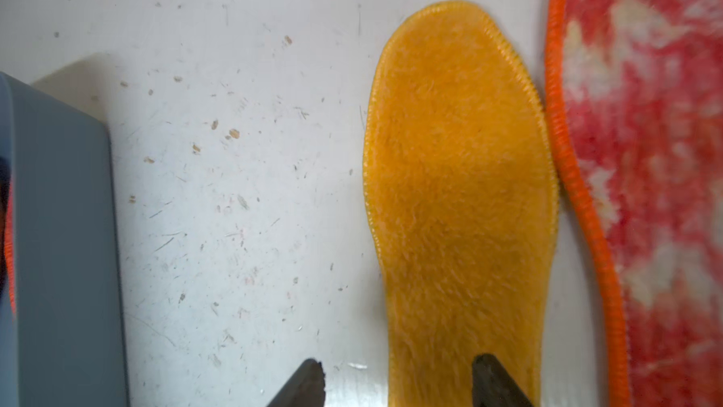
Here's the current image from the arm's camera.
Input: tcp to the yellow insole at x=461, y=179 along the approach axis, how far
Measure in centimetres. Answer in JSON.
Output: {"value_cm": 5}
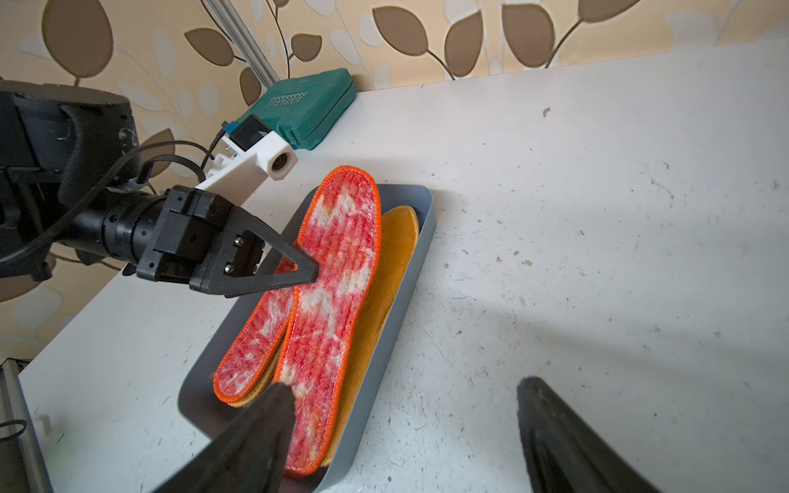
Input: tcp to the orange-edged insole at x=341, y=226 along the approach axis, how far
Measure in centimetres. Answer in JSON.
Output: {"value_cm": 17}
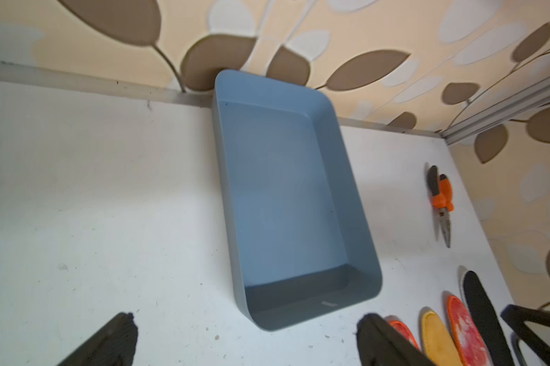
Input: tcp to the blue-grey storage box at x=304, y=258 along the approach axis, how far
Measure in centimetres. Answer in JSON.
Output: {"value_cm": 16}
